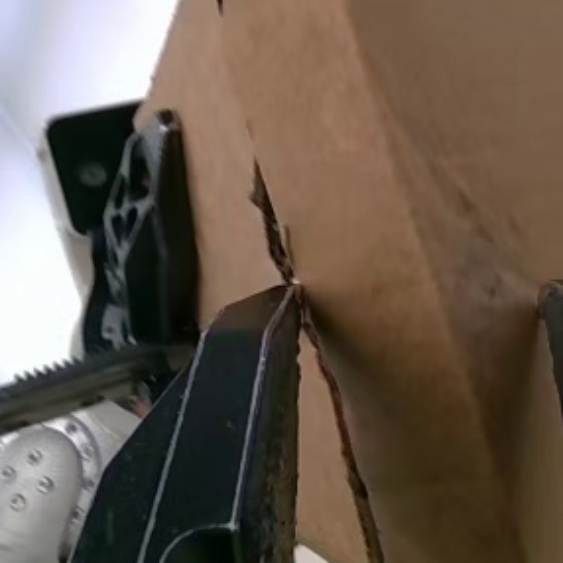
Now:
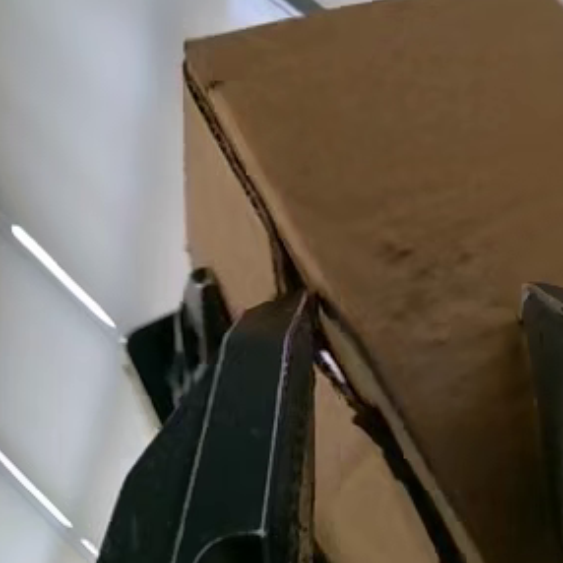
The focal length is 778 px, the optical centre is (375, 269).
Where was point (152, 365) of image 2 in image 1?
[68, 157]
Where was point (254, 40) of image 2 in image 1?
moved
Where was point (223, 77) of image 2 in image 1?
moved
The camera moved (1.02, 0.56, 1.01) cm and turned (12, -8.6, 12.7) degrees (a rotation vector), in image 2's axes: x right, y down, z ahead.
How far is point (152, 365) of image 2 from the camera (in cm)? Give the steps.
Same point in image 1: (68, 157)
Lens distortion: small
Corrected for the turn = (68, 157) rotated by (-12, 8.6, -12.7) degrees = (197, 376)
Parallax in x = 197 − 152 = 45 px
Pixels from centre = 197 − 375 = -178 px
Depth = (focal length × move right − pixels from centre × move ahead) ÷ parallax = (778 × 1.02 − (-178) × 1.01) ÷ 45 = (793.56 − (-179.78)) ÷ 45 = 973.34 ÷ 45 = 21.6 cm
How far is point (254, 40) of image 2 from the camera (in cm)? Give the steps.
Same point in image 1: it moved, so can't triangulate
Estimated depth ≈ 11.7 cm
